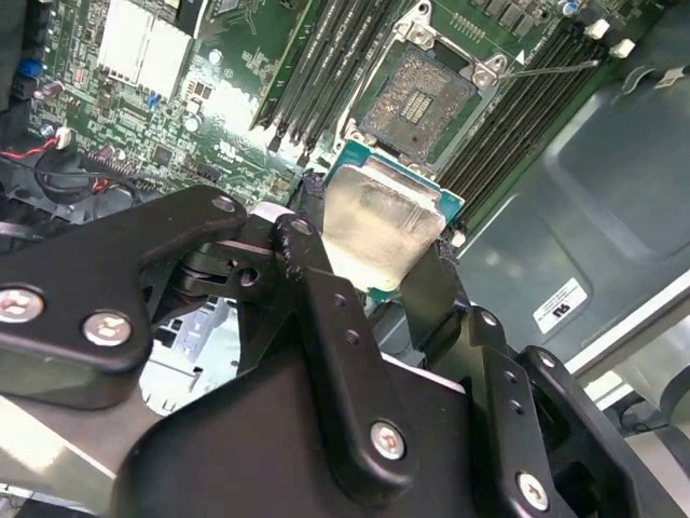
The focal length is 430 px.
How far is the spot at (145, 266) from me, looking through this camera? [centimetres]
7.6 centimetres.
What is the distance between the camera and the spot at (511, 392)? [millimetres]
88 millimetres.
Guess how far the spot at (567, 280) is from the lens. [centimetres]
22.3 centimetres.
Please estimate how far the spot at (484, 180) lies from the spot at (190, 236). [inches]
9.9 inches.
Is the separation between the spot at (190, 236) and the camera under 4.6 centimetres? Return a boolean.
False
